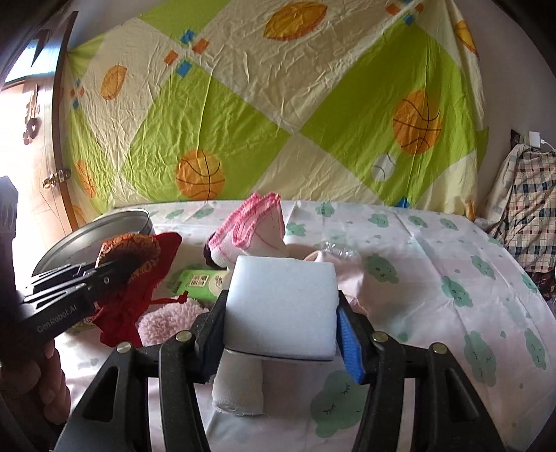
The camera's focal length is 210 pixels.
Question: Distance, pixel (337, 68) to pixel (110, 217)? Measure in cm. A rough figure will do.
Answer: ~58 centimetres

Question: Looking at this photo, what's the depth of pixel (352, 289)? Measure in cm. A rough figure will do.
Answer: ~19 centimetres

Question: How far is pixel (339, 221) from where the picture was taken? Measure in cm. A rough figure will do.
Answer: ~41 centimetres

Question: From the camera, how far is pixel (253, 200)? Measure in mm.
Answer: ~245 millimetres

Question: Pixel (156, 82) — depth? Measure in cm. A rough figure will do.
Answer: ~38 centimetres

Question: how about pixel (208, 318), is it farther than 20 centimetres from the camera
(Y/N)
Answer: N

